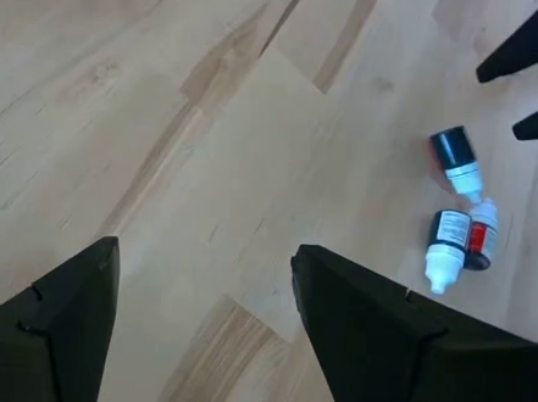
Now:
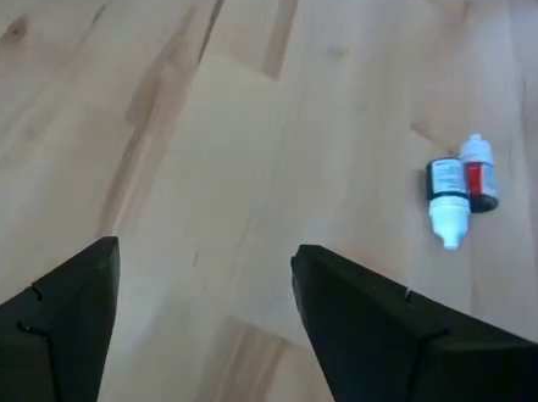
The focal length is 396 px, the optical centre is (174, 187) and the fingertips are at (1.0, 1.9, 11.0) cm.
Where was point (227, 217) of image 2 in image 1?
[247, 207]
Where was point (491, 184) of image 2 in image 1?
[489, 247]
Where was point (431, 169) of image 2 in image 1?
[439, 218]
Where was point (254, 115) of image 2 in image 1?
[296, 121]
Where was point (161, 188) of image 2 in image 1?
[197, 164]
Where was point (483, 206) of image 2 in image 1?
[476, 264]
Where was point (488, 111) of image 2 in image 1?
[504, 182]
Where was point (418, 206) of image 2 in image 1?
[417, 248]
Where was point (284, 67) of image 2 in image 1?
[335, 85]
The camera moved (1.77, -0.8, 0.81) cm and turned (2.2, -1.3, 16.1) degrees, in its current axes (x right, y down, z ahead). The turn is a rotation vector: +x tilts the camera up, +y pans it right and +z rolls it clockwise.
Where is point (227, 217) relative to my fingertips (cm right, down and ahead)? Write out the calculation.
Same point in image 1: (247, 207)
Lens distortion: small
Without the rotation = (247, 207) rotated by (-2.2, 1.3, -16.1) degrees = (261, 200)
Shift in x = 261 - 227 = 34 px
Pixels from centre = 261 - 174 = 87 px
Depth = (focal length * move right - pixels from centre * move ahead) / shift = (396 * 1.77 - 87 * 0.81) / 34 = (700.92 - 70.47) / 34 = 630.45 / 34 = 18.5 cm
Right of the camera = (x - centre x) * depth / focal length = (227 - 174) * 18.5 / 396 = 2.5 cm
Down from the camera = (y - centre y) * depth / focal length = (217 - 187) * 18.5 / 396 = 1.4 cm
Offset = (right, down, depth) - fingertips = (2.5, 1.4, 18.5) - (1.0, 1.9, 11.0) = (1.5, -0.5, 7.5) cm
Between the fingers? no
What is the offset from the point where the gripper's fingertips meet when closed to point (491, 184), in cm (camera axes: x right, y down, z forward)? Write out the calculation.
Same point in image 1: (489, 247)
Lens distortion: small, but there's too little parallax to triangulate reliably
Depth by eye ≈ 20.9 cm
Right of the camera ≈ 17.0 cm
Down from the camera ≈ -0.2 cm
Offset = (right, down, depth) - fingertips = (17.0, -0.2, 20.9) - (1.0, 1.9, 11.0) = (16.0, -2.1, 9.9) cm
Between the fingers? no
